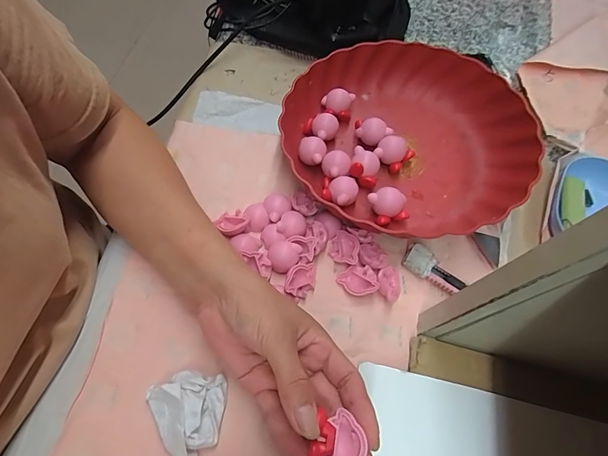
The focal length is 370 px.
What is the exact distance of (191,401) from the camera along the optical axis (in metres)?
0.27

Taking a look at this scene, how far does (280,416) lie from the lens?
24.9 cm

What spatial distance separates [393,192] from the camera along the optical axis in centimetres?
36.5

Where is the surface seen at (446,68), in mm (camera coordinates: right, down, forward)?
(161, -183, 441)

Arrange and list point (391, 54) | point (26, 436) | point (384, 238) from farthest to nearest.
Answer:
1. point (391, 54)
2. point (384, 238)
3. point (26, 436)

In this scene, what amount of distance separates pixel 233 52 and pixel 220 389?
0.41m

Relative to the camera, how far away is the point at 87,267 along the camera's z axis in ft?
1.01

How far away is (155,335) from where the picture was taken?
11.71 inches

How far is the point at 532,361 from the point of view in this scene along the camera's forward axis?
1.091 ft

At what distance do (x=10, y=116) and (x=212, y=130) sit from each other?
0.21 m

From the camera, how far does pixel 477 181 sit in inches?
15.68

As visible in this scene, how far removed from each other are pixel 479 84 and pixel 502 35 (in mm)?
217

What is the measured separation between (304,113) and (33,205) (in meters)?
0.28

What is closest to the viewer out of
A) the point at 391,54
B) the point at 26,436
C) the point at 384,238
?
the point at 26,436

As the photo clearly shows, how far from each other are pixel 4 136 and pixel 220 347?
0.640 ft

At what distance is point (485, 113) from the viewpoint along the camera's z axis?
42.8 centimetres

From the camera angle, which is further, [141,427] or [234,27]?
[234,27]

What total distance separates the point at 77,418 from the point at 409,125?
43.5cm

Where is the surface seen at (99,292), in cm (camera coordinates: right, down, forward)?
(-17.8, 5.5, 30.8)

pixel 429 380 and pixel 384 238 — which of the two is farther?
pixel 384 238

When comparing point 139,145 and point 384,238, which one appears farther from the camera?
point 384,238

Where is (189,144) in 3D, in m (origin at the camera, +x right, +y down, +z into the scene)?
(-0.125, -0.091, 0.393)

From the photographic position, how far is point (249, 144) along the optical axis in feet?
1.32
